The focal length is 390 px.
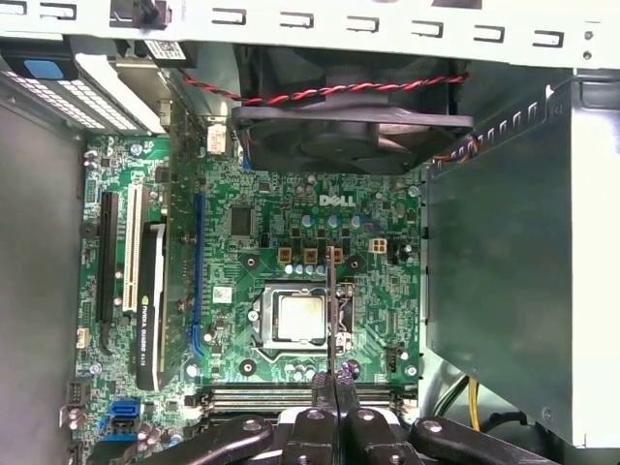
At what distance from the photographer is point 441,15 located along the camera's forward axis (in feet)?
0.42

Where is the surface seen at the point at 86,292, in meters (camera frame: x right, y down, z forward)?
(-0.155, 0.038, 0.267)

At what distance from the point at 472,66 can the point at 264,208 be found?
165 mm

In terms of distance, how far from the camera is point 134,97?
0.674 ft

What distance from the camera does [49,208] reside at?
23.8cm

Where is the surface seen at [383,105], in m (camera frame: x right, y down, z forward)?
(0.027, -0.048, 0.140)

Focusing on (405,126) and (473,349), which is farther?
(473,349)

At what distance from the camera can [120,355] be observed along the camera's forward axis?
26.6 centimetres

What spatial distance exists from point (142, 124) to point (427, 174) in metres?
0.21

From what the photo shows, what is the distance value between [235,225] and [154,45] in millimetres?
157

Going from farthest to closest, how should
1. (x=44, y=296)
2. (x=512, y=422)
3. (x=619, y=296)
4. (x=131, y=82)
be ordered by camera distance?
(x=512, y=422) > (x=44, y=296) > (x=131, y=82) > (x=619, y=296)

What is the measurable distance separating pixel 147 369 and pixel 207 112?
0.499ft

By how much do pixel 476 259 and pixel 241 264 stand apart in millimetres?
155

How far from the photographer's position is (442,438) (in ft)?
0.32

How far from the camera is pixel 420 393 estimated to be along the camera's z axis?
28.9 cm

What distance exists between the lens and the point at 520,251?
17.7 centimetres

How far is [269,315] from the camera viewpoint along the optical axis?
10.64 inches

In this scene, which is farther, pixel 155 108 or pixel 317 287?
pixel 317 287

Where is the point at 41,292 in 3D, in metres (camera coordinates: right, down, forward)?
(-0.163, 0.033, 0.231)

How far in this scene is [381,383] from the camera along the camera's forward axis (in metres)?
0.28

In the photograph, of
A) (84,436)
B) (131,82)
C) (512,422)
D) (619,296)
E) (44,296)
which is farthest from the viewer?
(512,422)

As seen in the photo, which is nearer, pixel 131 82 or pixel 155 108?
pixel 131 82

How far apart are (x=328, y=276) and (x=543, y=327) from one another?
138 mm
